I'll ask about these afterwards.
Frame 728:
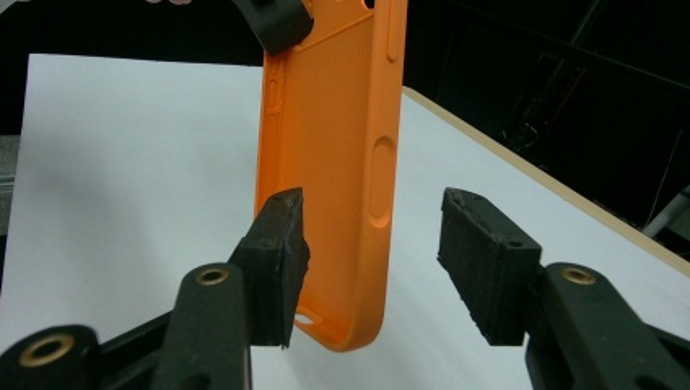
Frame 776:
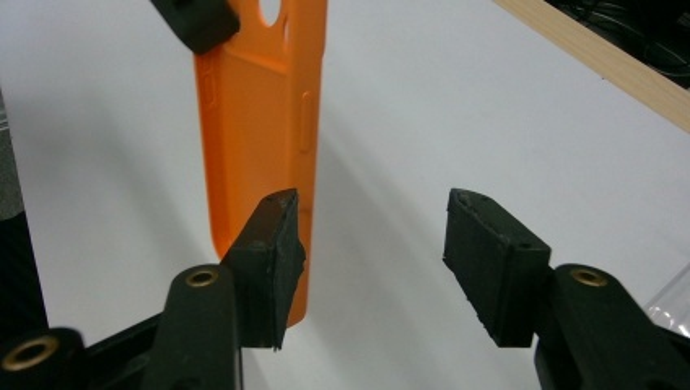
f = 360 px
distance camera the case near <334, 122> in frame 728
about 135 mm
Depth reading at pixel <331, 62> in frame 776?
about 344 mm
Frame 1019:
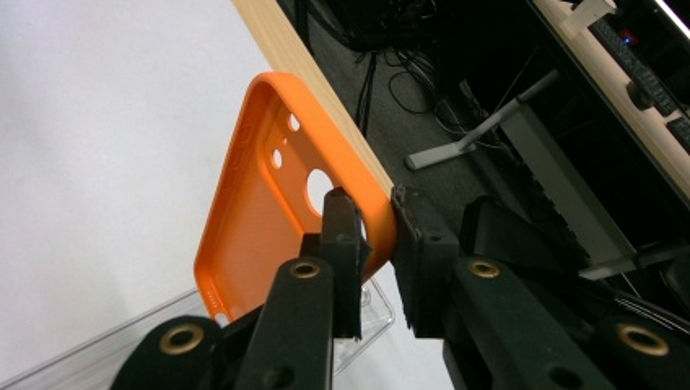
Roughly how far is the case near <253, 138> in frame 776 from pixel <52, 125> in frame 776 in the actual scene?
about 244 mm
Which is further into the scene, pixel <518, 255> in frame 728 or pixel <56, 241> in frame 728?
pixel <56, 241> in frame 728
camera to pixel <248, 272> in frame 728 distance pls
about 68 mm
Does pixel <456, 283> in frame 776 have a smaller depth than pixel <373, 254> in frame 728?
no
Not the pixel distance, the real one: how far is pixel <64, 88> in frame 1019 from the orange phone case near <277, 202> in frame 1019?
about 304 mm
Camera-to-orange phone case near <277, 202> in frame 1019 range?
about 143 mm
